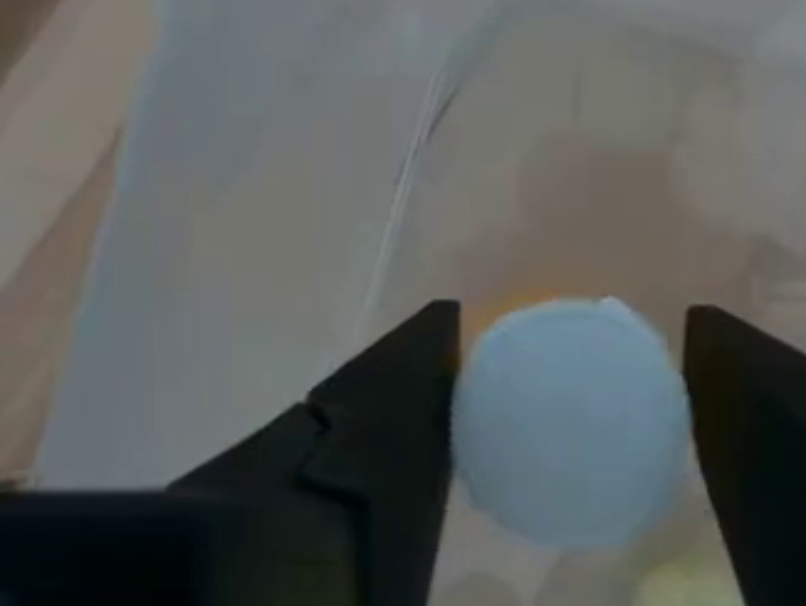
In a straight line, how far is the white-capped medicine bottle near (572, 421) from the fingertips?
0.8 in
